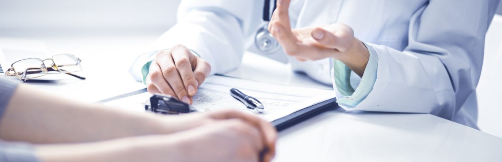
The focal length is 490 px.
I need the length of the printed form. Measure in mm.
About 357 mm, I think.
Measure how far the clipboard located at column 276, row 122 and the black clipboard clip located at column 166, row 105 are from each other. Measure in mm.
It comes to 144 mm.
From end to end, how long is the clipboard in mm?
Around 334 mm, longest side.
